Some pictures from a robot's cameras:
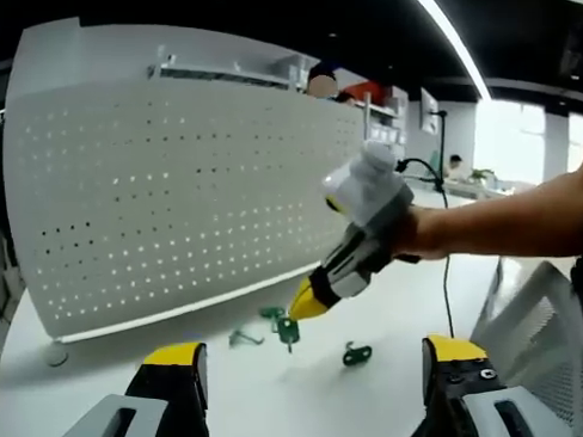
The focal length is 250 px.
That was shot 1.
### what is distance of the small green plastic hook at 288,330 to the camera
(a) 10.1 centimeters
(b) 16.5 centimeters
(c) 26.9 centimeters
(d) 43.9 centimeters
c

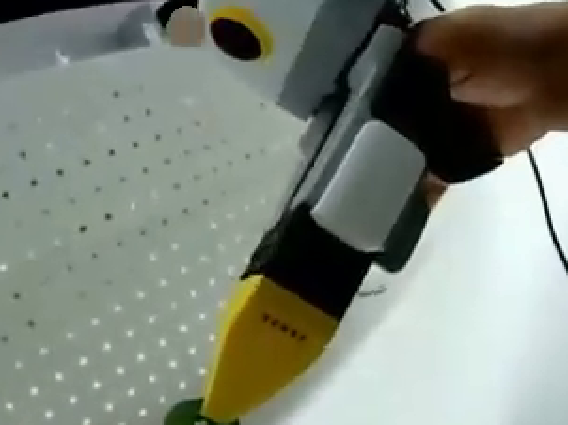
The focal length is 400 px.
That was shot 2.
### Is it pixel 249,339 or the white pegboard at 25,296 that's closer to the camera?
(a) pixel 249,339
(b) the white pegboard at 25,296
a

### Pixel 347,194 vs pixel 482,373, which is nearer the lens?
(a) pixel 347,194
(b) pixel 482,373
a

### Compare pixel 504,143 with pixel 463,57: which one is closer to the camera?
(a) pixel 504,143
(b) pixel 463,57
b

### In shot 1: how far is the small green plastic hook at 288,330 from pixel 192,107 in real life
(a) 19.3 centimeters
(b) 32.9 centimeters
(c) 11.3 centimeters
b

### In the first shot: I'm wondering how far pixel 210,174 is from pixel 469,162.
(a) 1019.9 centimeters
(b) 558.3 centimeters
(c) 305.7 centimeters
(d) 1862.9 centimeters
b

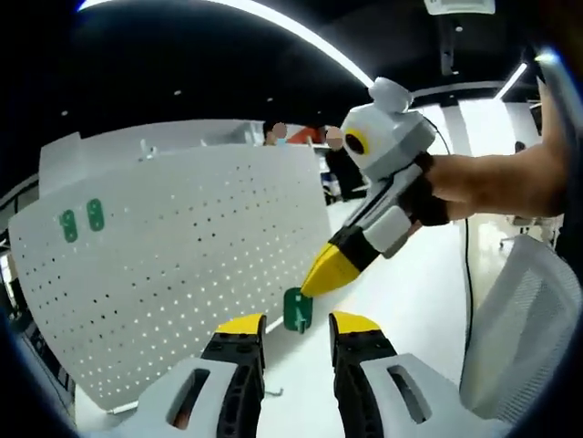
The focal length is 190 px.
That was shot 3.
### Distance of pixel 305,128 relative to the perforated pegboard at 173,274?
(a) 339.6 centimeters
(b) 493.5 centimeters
b

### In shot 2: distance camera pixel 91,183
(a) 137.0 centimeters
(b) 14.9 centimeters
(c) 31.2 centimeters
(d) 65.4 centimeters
c

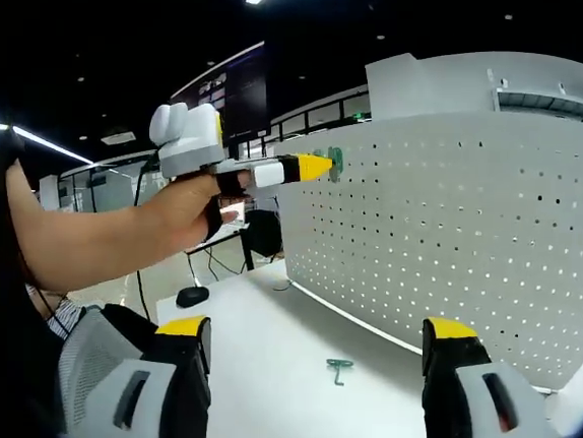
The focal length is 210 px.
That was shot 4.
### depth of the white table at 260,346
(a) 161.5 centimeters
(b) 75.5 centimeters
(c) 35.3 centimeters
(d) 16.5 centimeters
c

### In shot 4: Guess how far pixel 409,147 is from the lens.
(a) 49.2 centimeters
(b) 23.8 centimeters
b

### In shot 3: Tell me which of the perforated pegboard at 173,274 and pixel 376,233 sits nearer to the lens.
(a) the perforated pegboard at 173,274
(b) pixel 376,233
b

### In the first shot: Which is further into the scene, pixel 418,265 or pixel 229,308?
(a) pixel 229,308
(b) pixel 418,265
b

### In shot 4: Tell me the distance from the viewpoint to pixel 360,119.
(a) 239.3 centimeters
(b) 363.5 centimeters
b

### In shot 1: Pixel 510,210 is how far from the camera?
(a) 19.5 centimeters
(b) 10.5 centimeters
a

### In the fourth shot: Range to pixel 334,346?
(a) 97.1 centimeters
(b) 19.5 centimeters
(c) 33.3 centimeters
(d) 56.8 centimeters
c

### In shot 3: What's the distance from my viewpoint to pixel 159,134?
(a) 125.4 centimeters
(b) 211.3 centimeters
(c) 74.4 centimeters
b

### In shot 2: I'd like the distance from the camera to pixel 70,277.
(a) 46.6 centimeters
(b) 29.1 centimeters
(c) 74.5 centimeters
b

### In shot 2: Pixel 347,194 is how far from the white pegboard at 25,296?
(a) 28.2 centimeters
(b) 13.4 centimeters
a

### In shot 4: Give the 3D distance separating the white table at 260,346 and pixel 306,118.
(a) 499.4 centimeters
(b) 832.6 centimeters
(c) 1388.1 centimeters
a

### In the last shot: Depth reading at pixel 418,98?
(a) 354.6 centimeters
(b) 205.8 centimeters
b

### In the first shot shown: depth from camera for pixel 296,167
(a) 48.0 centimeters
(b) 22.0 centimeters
a

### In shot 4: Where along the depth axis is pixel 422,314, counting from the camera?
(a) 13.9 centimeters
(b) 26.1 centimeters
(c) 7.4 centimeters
b

